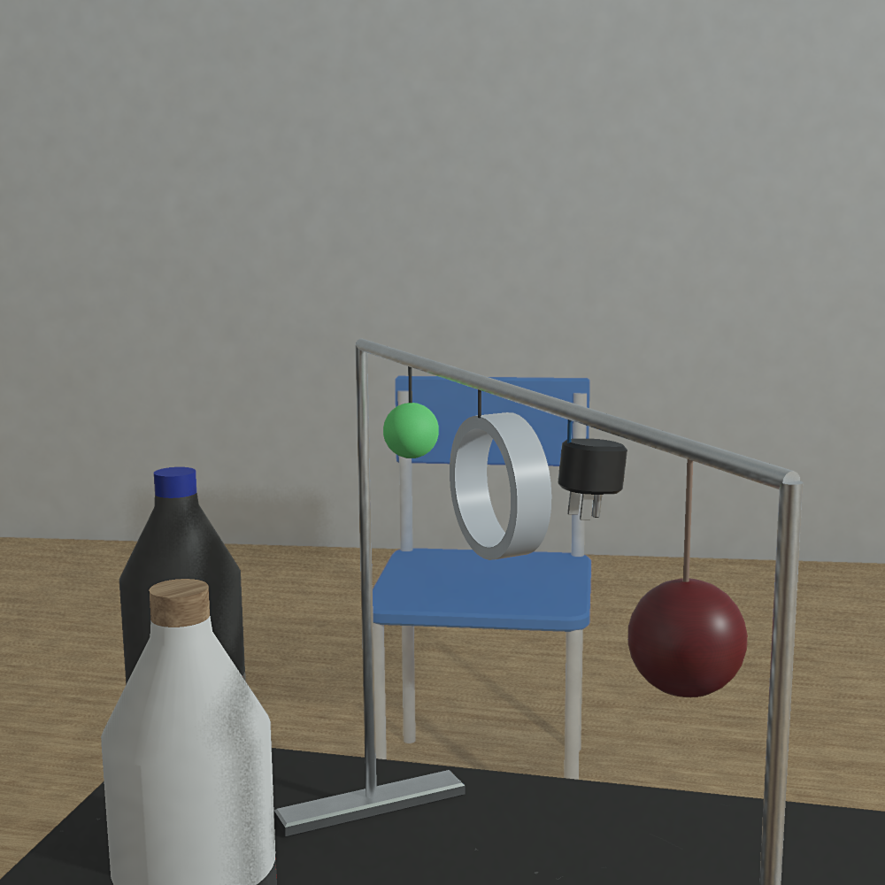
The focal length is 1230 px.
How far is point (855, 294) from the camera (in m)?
3.94
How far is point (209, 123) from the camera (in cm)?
409.2
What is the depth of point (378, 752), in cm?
242.6
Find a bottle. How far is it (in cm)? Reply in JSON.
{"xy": [188, 758], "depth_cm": 61.1}
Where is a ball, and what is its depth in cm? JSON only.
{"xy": [411, 430], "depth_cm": 85.7}
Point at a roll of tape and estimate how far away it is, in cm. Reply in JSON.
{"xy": [521, 480], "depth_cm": 74.2}
